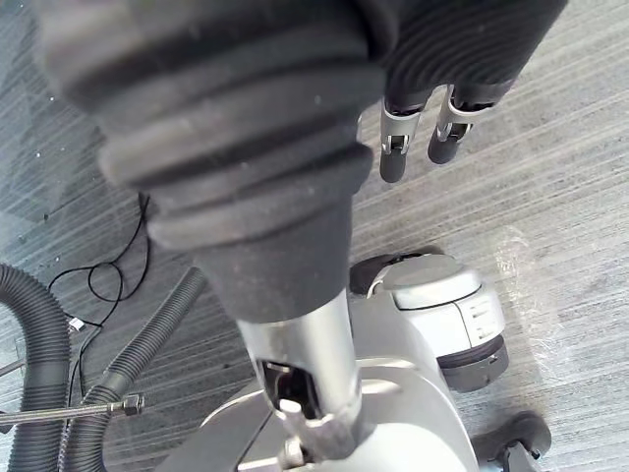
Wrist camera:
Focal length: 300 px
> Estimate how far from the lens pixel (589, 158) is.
19.4 in
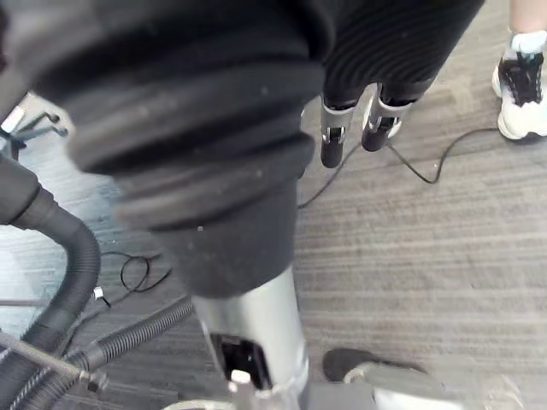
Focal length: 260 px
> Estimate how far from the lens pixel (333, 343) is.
21.0 in
